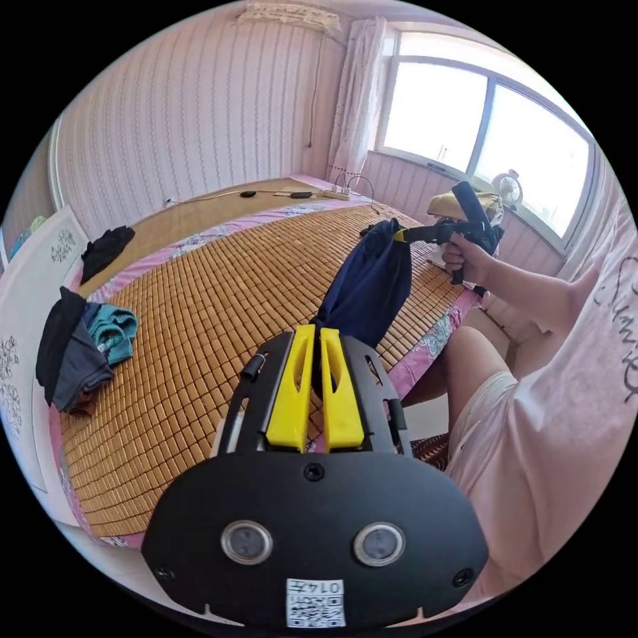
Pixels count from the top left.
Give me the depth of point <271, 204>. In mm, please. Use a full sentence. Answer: The picture puts point <271, 204> at a depth of 1288 mm.
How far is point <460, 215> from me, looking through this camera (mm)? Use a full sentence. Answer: From where the picture was taken, point <460, 215> is about 704 mm away.
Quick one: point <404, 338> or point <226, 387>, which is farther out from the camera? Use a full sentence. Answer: Comparing point <404, 338> and point <226, 387>, the more distant object is point <404, 338>.
